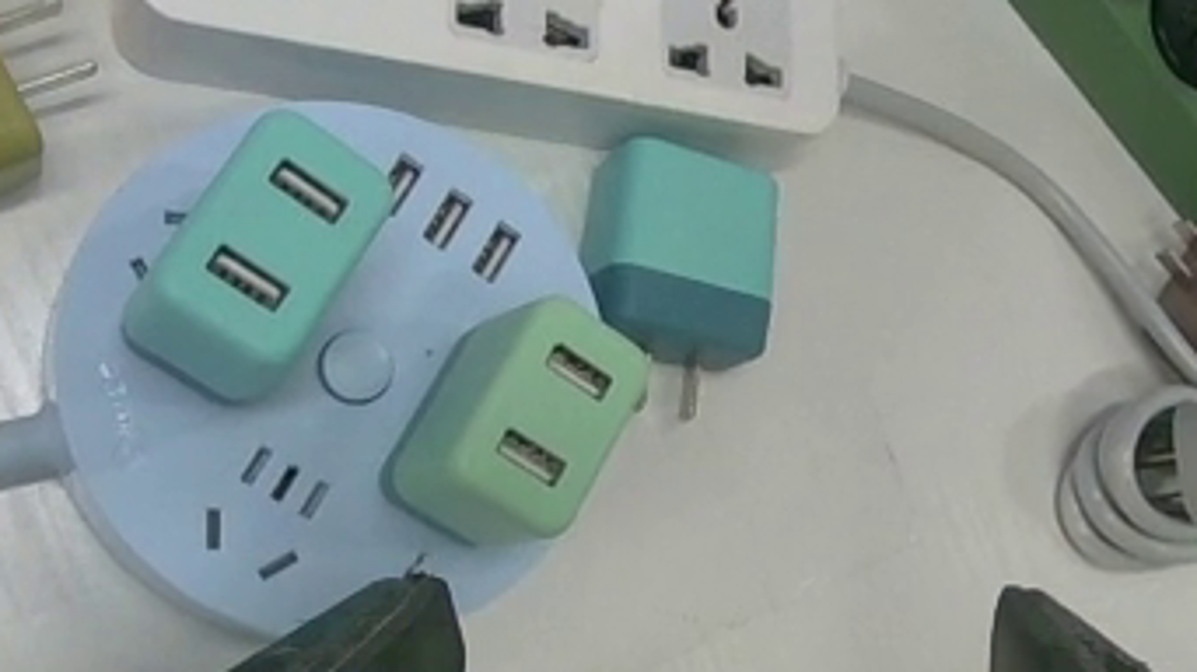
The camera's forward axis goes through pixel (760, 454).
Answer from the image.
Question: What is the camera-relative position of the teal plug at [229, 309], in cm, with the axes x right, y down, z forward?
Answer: -8.3, -2.3, 21.4

